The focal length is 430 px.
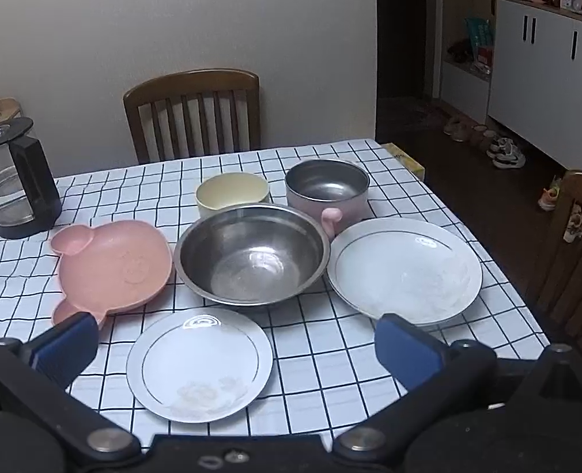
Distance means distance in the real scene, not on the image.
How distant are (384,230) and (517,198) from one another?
1.86 meters

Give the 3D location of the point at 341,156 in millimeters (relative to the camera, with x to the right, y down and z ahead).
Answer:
(101, -157, 838)

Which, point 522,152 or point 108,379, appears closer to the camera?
point 108,379

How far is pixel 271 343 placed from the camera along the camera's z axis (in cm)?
47.1

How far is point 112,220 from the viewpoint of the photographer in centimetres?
67.2

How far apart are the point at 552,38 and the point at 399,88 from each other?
4.995 ft

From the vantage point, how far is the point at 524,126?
2.27 meters

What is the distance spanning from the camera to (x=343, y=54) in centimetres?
142.4

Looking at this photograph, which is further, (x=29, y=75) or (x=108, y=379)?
(x=29, y=75)

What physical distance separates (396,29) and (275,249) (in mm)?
2961

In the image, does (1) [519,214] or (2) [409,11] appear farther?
(2) [409,11]

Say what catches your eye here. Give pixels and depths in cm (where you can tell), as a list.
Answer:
- big steel bowl (252, 253): 58.8 cm
- larger white plate (406, 269): 55.0 cm
- cream bowl (231, 193)
- pink bear-shaped plate (112, 268): 57.0 cm
- pink-sided steel bowl (327, 184): 67.0 cm
- small white plate (200, 364): 43.9 cm

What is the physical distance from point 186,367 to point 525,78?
8.199 ft

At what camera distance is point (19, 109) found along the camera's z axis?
1.21 meters

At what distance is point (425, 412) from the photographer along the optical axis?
6.8cm

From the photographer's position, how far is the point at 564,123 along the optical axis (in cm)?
191.6

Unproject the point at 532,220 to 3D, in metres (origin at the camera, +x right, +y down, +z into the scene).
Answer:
(1.232, -0.064, 1.930)

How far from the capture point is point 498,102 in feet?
8.06
